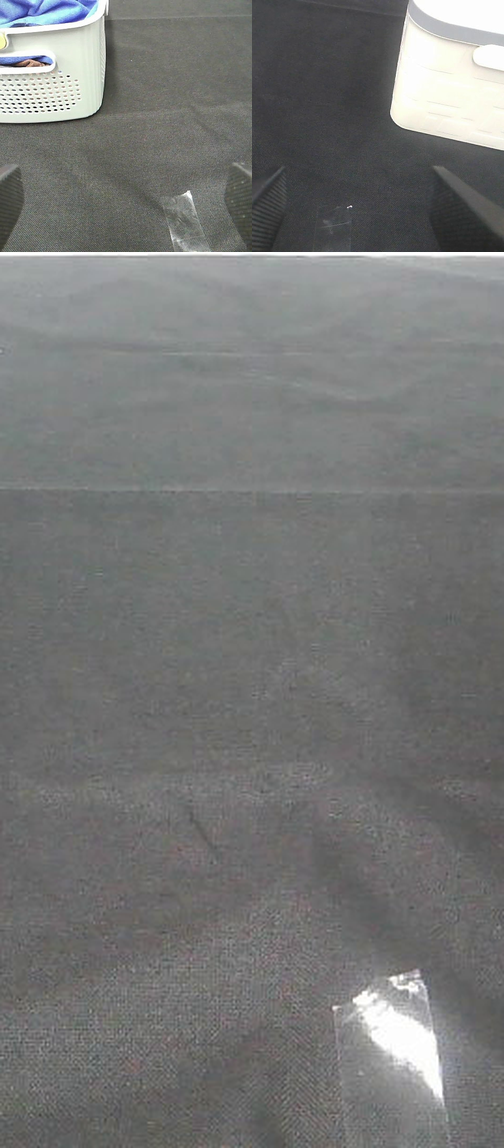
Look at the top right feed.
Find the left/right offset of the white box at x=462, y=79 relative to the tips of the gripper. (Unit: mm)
It's 133 millimeters to the right.
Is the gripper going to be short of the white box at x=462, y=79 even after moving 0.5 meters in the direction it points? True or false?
False.
